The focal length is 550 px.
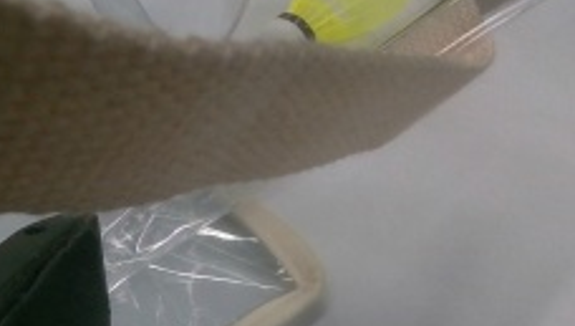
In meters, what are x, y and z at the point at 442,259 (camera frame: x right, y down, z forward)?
(0.059, 0.036, 0.204)

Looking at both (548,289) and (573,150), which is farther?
(573,150)

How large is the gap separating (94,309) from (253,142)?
0.04m

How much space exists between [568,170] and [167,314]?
0.654 ft

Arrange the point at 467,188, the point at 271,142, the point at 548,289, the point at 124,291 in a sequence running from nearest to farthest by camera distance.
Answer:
the point at 271,142 → the point at 124,291 → the point at 548,289 → the point at 467,188

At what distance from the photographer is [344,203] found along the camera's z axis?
220 mm

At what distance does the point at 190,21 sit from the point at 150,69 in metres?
0.28

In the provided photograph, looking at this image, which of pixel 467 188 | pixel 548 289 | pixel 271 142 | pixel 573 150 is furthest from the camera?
pixel 573 150

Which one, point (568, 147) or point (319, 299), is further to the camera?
point (568, 147)

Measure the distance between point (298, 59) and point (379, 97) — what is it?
0.03m

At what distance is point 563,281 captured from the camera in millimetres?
204

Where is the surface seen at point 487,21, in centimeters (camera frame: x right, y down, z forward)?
(4.5, -3.1, 12.3)

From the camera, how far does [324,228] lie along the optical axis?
0.21 metres

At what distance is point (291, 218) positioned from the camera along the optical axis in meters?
0.21

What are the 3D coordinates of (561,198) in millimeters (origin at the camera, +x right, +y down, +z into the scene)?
(124, 16, 242)

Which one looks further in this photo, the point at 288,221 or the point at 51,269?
the point at 288,221

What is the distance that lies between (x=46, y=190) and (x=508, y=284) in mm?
187

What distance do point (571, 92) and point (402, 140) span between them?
0.13m

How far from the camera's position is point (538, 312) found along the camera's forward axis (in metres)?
0.19

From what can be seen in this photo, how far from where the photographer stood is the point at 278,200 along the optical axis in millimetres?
215

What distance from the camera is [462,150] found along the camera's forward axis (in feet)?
0.85

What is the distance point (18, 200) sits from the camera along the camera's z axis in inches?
1.98

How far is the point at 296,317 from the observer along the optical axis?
173mm
